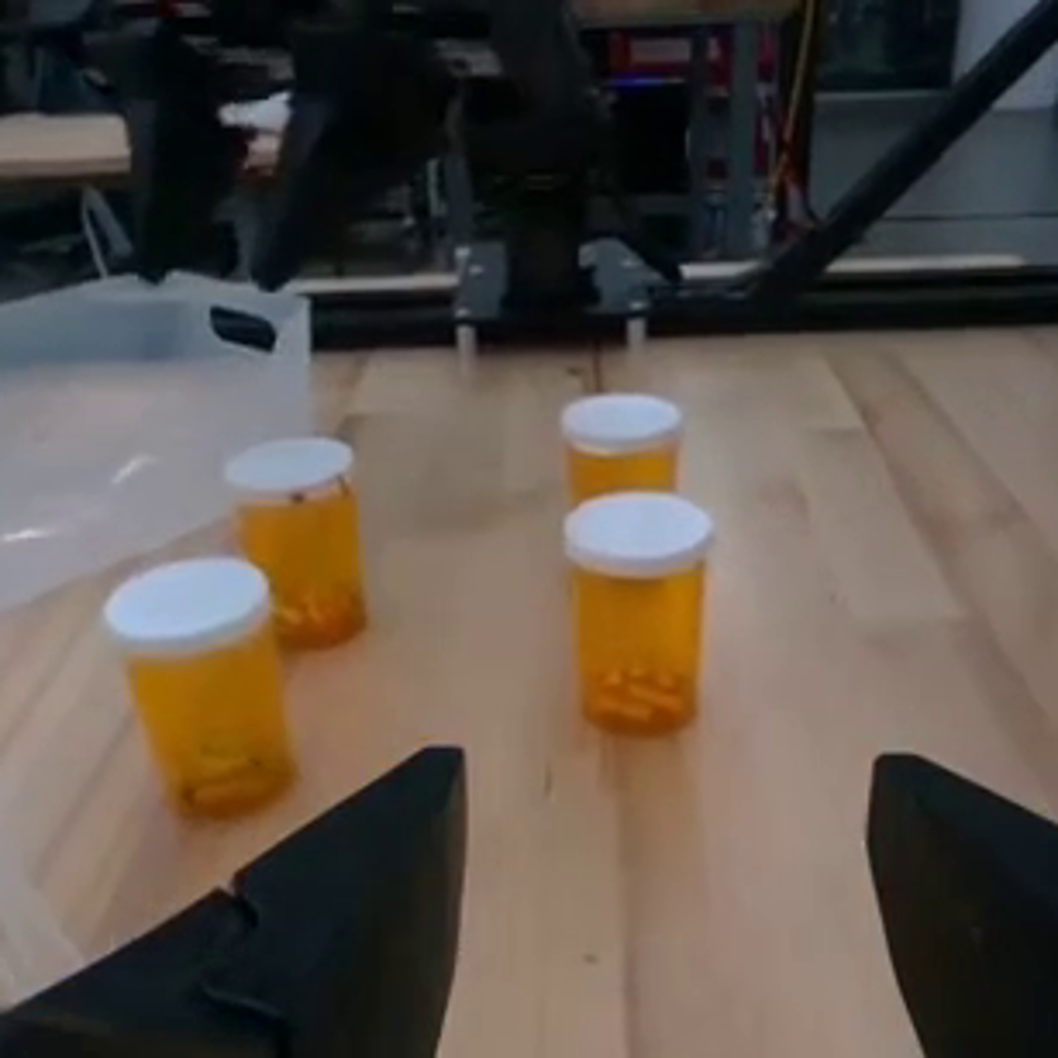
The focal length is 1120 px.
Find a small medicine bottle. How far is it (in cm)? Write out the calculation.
Pixel: (191, 608)
Edge pixels: (173, 566), (252, 804)
Size in the image = √((252 − 173)² + (804 − 566)²) = 251 px
True size ≈ 7.3 cm
Depth = focal length × true size / size in the image = 1120 × 7.3 / 251 = 32.6 cm
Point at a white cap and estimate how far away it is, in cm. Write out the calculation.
Pixel: (635, 535)
Edge pixels: (566, 535), (711, 535)
Size in the image = 711 − 566 = 145 px
True size ≈ 4.3 cm
Depth = focal length × true size / size in the image = 1120 × 4.3 / 145 = 33.2 cm
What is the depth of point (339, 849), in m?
0.082
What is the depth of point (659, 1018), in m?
0.262
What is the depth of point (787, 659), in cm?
39.1
